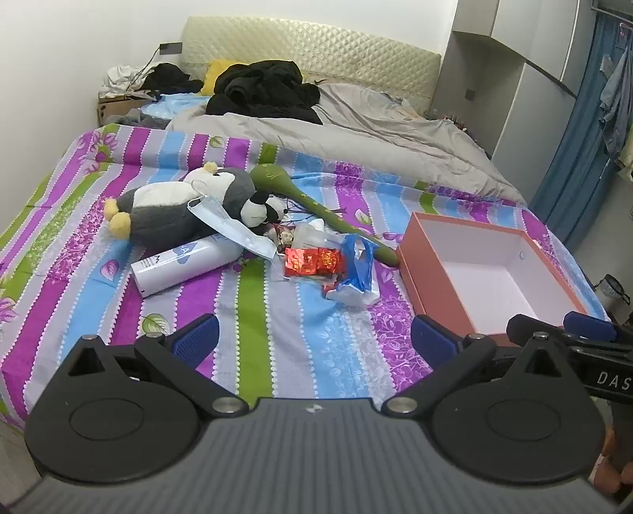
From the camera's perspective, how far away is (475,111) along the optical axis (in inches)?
78.80

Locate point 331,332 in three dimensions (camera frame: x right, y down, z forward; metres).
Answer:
(0.025, 0.135, 0.462)

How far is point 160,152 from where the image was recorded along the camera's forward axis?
2.456ft

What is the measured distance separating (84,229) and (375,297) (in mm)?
645

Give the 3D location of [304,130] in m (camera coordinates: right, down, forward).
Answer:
(-0.037, -0.381, 0.908)

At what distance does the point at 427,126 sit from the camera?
1.263 m

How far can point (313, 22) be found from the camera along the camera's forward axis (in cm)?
161.6

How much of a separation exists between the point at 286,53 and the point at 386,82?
0.737 metres

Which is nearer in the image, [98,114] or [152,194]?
[152,194]

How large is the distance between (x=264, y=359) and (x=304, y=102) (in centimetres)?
106.6

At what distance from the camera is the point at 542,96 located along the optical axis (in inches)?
59.82

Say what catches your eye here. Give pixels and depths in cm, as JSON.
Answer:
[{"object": "small panda toy", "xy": [260, 208], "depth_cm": 58.6}, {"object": "striped sheet", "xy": [276, 316], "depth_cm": 45.5}, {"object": "white bottle", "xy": [182, 265], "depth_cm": 46.4}, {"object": "plush penguin", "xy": [166, 209], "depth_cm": 48.3}, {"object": "blue face mask", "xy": [225, 225], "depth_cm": 53.4}, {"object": "green plush stick", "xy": [316, 209], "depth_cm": 69.7}]

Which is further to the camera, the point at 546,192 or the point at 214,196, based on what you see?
the point at 546,192

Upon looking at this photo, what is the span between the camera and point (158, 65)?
1.474 metres

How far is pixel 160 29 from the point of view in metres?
1.454

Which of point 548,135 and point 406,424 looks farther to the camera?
point 548,135

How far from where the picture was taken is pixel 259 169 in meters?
0.762

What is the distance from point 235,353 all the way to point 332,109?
1086 millimetres
